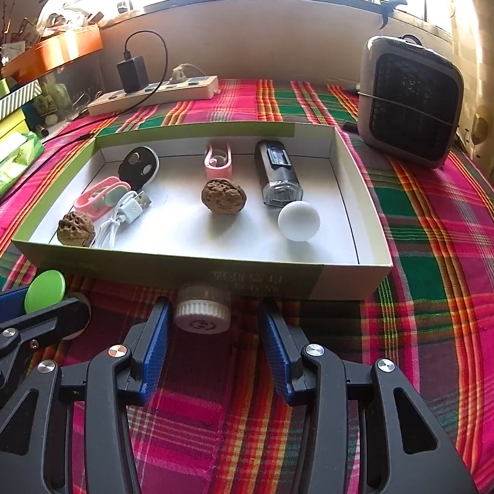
The width across the walnut at (225,197) works out to 2.9 cm.
The camera depth at the power strip is 34.4 cm.
The depth of the walnut at (225,197) is 15.6 cm.
